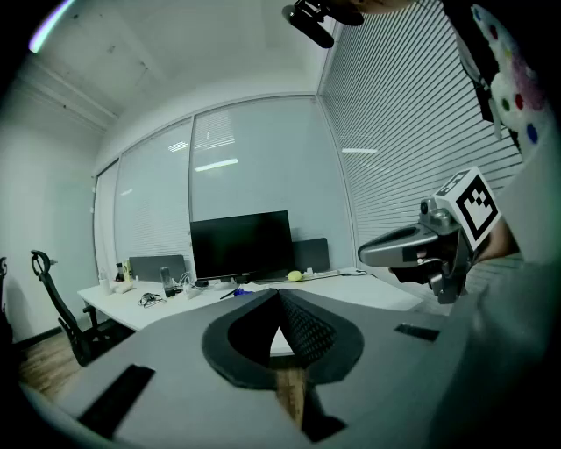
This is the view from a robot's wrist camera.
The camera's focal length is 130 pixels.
Need depth of the dark monitor seen at (x=241, y=245) from the camera.
Answer: Looks like 30 inches.
what depth is the surface at (x=194, y=182) at
Answer: It's 40 inches away.
How far does the camera sit from the surface at (x=196, y=171)?
Answer: Looks like 40 inches.
